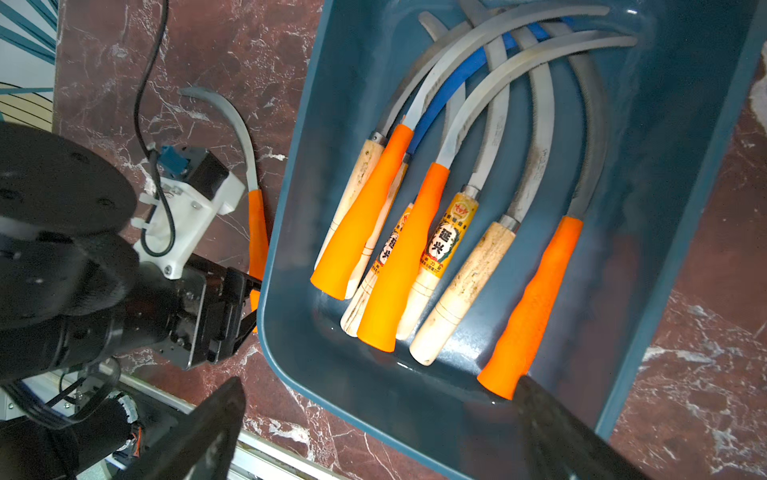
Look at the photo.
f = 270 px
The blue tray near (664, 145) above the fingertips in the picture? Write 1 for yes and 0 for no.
1

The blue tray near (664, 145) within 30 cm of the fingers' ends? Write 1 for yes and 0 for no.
1

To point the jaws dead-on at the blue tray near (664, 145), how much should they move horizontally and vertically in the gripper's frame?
right by 18.0 cm; up by 6.0 cm

